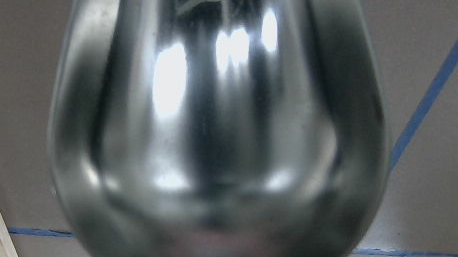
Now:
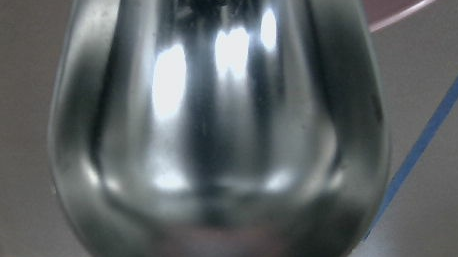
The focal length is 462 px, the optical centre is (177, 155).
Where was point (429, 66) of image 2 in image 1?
[433, 21]
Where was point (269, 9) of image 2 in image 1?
moved
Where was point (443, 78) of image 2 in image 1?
[447, 34]
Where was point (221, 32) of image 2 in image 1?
moved
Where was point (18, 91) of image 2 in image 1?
[28, 51]
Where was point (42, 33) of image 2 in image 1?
out of view
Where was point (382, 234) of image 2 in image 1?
[387, 199]
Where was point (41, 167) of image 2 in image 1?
hidden
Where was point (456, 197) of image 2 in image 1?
out of view
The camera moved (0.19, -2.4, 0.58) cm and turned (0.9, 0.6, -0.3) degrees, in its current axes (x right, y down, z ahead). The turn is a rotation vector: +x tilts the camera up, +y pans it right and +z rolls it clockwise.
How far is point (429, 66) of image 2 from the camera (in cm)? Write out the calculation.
Same point in image 1: (433, 21)
Lens distortion: small
Without the rotation = (433, 21) rotated by (-0.9, -0.6, 0.3) degrees = (426, 31)
Shift in y = 31 - 66 = -35 px
Pixels from centre = 31 - 155 = -124 px
Depth = (focal length * move down - pixels from centre * move ahead) / shift = (462 * (-2.4) - (-124) * 0.58) / (-35) = (-1108.8 - (-71.92)) / (-35) = -1036.88 / (-35) = 29.6 cm
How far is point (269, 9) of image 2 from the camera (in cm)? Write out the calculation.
Same point in image 1: it moved, so can't triangulate
Estimated depth: about 9.2 cm
